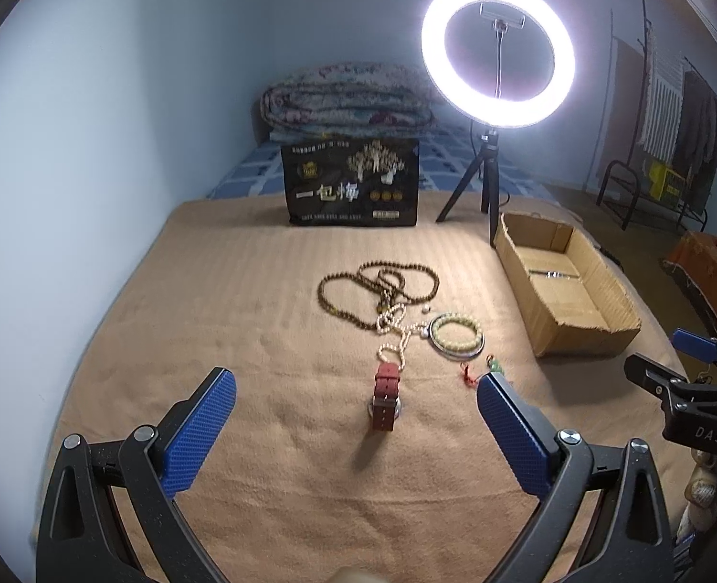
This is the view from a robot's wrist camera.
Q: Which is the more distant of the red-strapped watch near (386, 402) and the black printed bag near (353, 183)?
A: black printed bag
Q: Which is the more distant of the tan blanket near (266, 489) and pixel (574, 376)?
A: pixel (574, 376)
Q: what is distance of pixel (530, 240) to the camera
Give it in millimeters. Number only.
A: 464
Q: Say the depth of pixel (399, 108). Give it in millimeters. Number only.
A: 1007
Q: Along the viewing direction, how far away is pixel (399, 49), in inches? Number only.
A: 44.1
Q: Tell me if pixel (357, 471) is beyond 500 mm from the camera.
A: no
